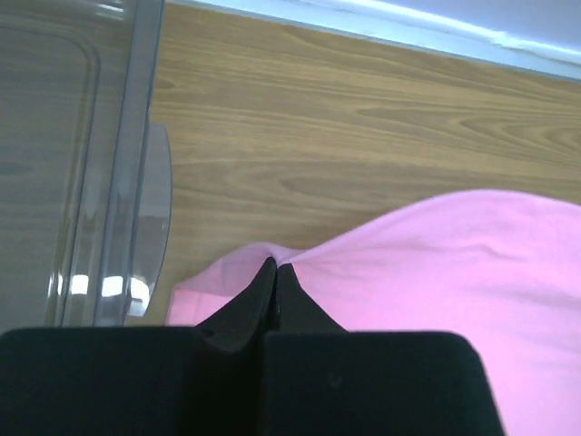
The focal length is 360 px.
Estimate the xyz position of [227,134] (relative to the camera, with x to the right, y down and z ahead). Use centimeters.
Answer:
(-5.1, -6.9, 27.6)

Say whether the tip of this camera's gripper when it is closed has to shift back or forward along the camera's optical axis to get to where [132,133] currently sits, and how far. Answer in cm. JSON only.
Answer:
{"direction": "forward", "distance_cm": 2.4}

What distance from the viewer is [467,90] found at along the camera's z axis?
332 mm

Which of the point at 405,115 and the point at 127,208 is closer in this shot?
the point at 127,208

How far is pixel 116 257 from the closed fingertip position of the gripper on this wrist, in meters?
0.083

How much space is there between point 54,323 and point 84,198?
0.280ft

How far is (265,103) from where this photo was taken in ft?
0.941

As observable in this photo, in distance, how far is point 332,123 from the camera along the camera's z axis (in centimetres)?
29.6

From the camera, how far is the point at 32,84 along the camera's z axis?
252mm

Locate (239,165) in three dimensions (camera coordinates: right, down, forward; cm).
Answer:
(-4.2, -4.4, 27.3)

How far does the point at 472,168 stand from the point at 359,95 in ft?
0.395

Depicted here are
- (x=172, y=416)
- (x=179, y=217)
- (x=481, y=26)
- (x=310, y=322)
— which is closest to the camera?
(x=172, y=416)

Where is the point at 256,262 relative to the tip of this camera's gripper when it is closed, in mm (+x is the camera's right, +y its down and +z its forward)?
(-21, 12, 111)

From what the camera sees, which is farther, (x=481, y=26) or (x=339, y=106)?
(x=481, y=26)

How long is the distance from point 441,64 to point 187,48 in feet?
0.753

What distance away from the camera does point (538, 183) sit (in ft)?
1.080

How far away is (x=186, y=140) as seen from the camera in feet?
0.882

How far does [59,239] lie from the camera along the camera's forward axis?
239 millimetres

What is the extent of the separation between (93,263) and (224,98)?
6.14 inches

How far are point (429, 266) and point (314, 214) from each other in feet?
0.307

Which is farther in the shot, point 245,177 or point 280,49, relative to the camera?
point 280,49

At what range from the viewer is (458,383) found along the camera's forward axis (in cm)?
3.1

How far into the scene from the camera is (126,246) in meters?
0.172

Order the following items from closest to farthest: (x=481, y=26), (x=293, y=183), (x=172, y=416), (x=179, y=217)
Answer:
(x=172, y=416) < (x=179, y=217) < (x=293, y=183) < (x=481, y=26)

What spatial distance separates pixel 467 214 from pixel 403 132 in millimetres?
92

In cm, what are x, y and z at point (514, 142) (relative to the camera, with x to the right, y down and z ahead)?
(20.9, -7.6, 33.2)

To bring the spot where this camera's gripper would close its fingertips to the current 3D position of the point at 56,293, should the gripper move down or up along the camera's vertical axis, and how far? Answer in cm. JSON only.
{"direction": "down", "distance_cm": 3.1}
